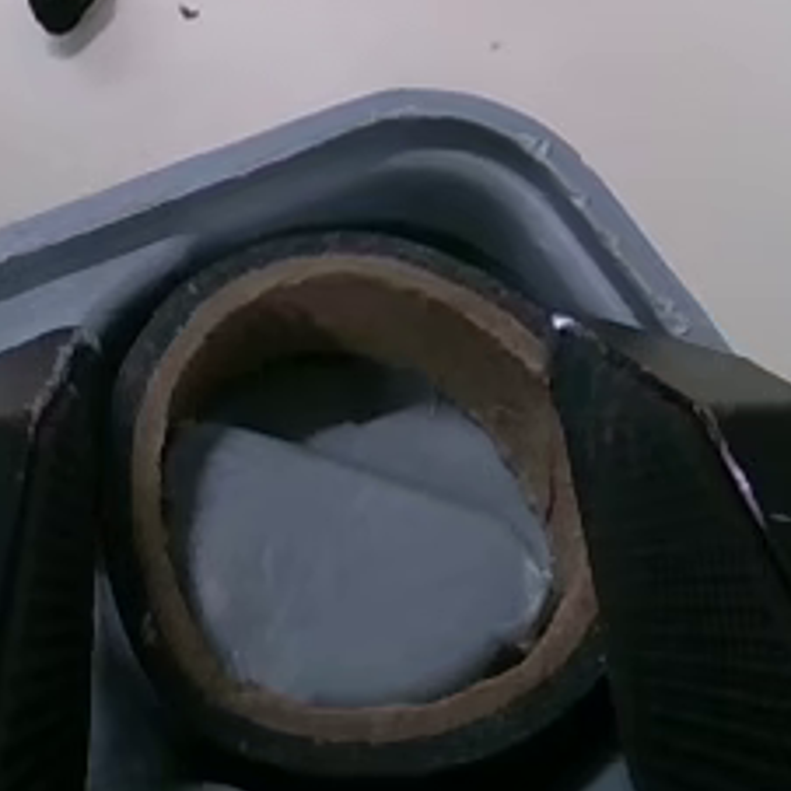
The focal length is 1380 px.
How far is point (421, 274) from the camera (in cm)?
10.9
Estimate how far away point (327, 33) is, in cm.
14.3
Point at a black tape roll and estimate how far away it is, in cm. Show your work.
Location: (393, 302)
Endpoints: (110, 558), (573, 481)
Span in pixels = √((573 − 110)² + (558 − 481)²) = 469 px
True span ≈ 3.5 cm
Depth = focal length × true span / span in pixels = 1380 × 3.5 / 469 = 10.3 cm
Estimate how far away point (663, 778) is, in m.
0.090
